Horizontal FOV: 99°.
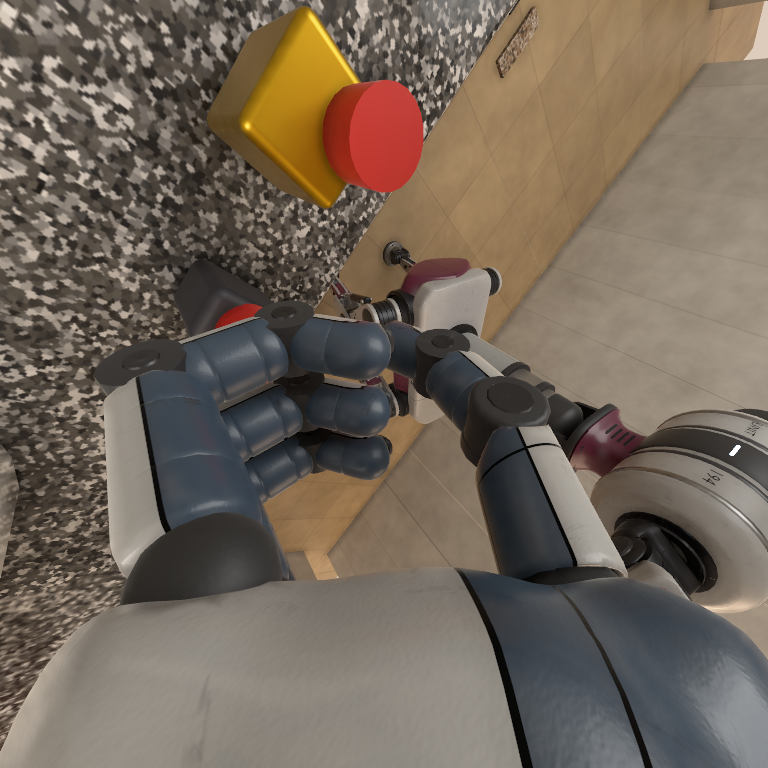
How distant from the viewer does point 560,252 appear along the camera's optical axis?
2039 millimetres

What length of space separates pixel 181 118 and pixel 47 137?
0.217ft

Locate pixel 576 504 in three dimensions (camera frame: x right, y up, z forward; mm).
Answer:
(39, -24, 66)

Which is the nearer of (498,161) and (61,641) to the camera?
(61,641)

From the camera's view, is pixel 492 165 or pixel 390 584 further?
pixel 492 165

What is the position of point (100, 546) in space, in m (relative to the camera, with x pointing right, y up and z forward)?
(-0.274, -0.157, 0.315)

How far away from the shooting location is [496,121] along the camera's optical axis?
129.8 cm

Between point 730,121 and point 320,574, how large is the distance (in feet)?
12.414

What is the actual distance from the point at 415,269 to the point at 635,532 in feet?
2.409

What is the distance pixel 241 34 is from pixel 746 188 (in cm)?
241.6

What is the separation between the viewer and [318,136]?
0.166m

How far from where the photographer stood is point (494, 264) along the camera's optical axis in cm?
175.9

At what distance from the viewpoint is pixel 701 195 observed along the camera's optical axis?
5.502ft

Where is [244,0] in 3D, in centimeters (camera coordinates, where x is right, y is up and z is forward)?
(-7.8, 21.3, 18.1)

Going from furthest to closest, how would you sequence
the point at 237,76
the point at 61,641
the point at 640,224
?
1. the point at 640,224
2. the point at 61,641
3. the point at 237,76

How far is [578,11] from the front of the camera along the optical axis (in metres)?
1.245

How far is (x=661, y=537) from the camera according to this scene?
1.591 ft

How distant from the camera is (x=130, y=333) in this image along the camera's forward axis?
0.235 metres

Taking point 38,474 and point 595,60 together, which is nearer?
point 38,474

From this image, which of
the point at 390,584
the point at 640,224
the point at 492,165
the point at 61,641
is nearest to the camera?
the point at 390,584

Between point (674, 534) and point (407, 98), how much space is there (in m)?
0.628

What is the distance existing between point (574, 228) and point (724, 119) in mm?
809

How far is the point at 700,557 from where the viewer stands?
0.461m
